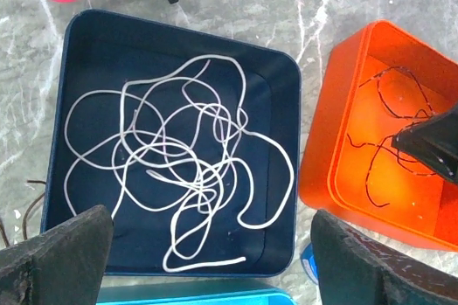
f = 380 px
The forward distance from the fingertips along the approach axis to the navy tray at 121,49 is 20.0 cm.
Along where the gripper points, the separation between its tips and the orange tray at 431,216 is 14.8 cm.
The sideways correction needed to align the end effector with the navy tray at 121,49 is 8.4 cm left.
